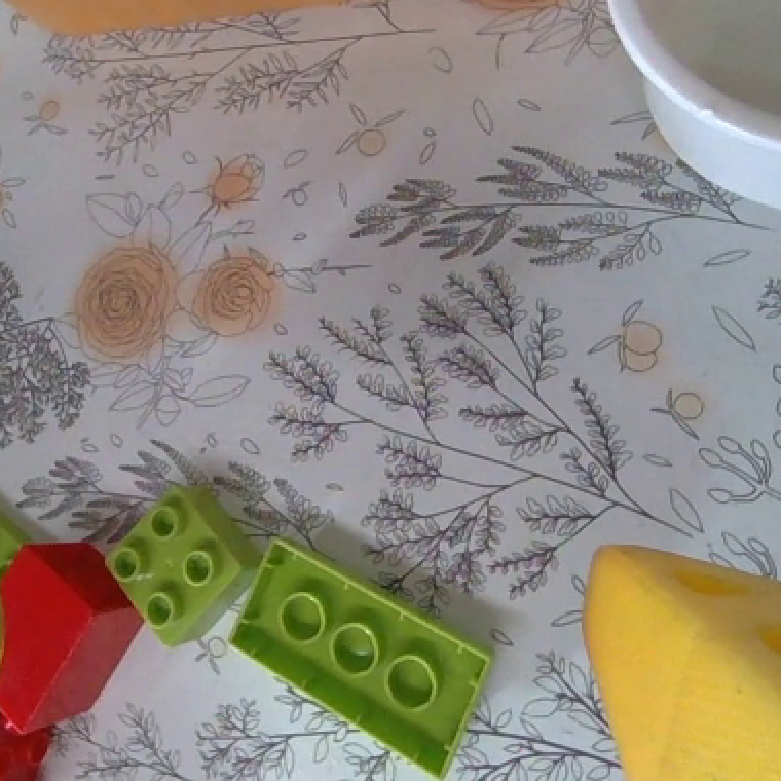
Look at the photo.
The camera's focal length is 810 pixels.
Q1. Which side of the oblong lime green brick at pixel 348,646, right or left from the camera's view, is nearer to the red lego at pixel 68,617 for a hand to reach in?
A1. Left.

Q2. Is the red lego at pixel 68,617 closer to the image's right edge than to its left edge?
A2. No.

